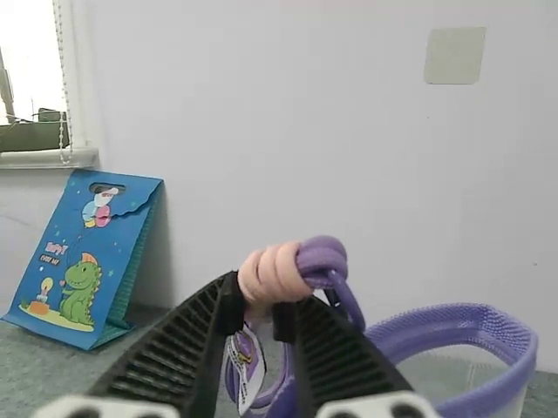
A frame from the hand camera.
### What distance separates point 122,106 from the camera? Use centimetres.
The depth is 62.7 cm.

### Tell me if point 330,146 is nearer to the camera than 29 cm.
no

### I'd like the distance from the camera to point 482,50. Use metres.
The depth is 0.438 m.

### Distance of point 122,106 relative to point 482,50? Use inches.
They're about 20.2 in apart.

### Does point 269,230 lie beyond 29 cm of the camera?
yes

